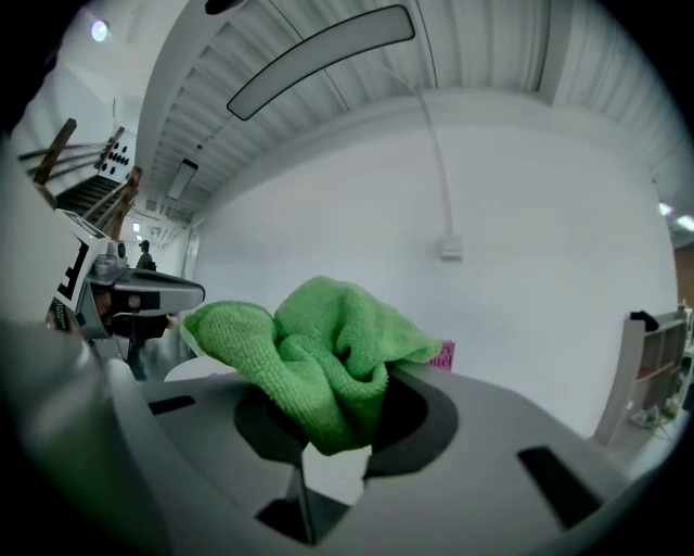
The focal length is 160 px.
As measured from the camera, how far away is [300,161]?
3.595ft

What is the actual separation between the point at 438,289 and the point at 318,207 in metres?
0.769

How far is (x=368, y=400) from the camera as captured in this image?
0.220 ft

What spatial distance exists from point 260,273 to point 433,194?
1.128 meters

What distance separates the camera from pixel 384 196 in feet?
2.470

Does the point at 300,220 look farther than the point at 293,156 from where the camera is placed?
No

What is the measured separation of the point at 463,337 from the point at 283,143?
1998mm

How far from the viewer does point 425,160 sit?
2.252ft

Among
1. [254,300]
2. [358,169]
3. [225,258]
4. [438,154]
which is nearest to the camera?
[438,154]

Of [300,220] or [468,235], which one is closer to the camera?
[468,235]

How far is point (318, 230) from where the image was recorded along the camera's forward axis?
2.924ft

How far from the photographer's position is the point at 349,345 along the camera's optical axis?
0.082 m

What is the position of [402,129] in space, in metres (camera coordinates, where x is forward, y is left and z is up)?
(0.766, -0.322, 0.857)

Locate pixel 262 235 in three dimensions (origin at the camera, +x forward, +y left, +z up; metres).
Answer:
(1.125, 0.638, 0.287)

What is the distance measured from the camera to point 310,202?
959 millimetres

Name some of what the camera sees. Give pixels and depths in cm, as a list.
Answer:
- green cloth [316, 349]: 7.9 cm

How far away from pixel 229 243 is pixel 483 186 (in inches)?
76.18

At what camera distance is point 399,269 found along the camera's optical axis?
66.9 centimetres
